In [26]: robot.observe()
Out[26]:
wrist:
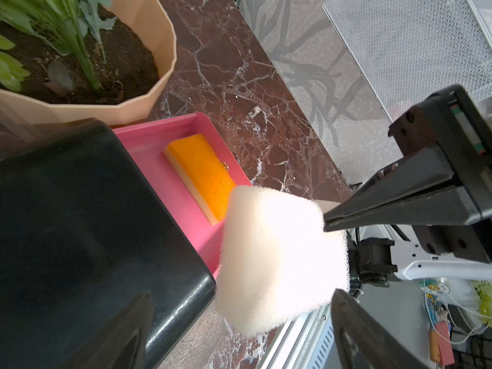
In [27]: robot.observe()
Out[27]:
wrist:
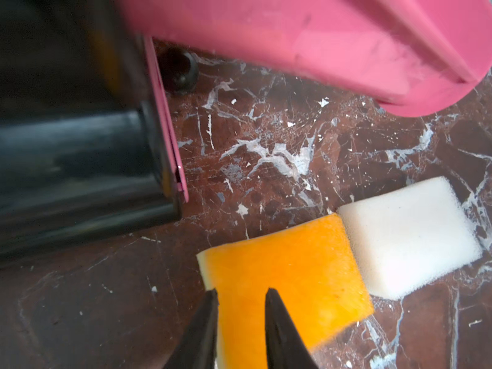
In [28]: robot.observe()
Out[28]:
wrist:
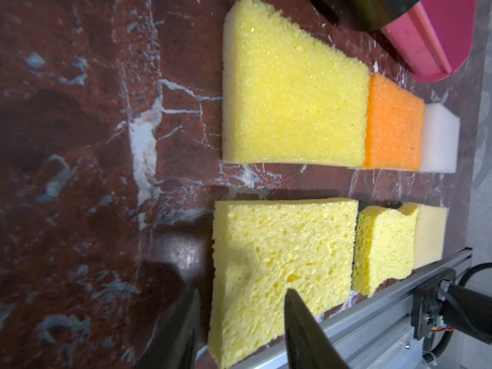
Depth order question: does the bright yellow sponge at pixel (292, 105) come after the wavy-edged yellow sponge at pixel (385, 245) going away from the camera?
No.

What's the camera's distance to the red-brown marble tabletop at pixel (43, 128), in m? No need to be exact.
The camera depth at the red-brown marble tabletop at pixel (43, 128) is 0.07 meters.

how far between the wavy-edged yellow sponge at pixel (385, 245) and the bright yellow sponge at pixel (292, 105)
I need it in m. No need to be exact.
The direct distance between the wavy-edged yellow sponge at pixel (385, 245) and the bright yellow sponge at pixel (292, 105) works out to 0.15 meters.

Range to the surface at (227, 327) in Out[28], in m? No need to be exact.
The z-distance from the camera to the surface at (227, 327) in Out[28] is 0.10 meters.

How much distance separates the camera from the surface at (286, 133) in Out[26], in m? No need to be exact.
The surface at (286, 133) in Out[26] appears at a camera distance of 0.59 meters.

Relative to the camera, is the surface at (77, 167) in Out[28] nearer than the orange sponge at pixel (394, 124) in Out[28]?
Yes.

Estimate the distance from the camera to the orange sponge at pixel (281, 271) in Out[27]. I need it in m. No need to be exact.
In camera coordinates, the orange sponge at pixel (281, 271) in Out[27] has a depth of 0.14 meters.

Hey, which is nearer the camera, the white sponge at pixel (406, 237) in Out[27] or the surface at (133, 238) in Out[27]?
Looking at the white sponge at pixel (406, 237) in Out[27] and the surface at (133, 238) in Out[27], what sits nearer the lens is the surface at (133, 238) in Out[27].

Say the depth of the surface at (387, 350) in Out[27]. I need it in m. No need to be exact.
The estimated depth of the surface at (387, 350) in Out[27] from the camera is 0.17 meters.

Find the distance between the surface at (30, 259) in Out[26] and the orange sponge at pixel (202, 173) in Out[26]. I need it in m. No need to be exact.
The segment joining the surface at (30, 259) in Out[26] and the orange sponge at pixel (202, 173) in Out[26] has a length of 0.18 meters.

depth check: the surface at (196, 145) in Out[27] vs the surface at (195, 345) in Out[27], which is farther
Depth comparison of the surface at (196, 145) in Out[27] and the surface at (195, 345) in Out[27]: the farther is the surface at (196, 145) in Out[27].

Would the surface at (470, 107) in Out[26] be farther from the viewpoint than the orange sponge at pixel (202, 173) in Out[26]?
No.

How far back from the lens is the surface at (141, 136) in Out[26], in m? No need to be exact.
The distance from the camera to the surface at (141, 136) in Out[26] is 0.24 meters.

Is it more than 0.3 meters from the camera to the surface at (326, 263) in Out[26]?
No.

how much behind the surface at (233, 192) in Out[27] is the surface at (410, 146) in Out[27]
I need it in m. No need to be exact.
Relative to the camera, the surface at (410, 146) in Out[27] is deeper than the surface at (233, 192) in Out[27] by 0.06 meters.

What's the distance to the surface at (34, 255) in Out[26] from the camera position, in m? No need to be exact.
The camera sees the surface at (34, 255) in Out[26] at a depth of 0.13 meters.

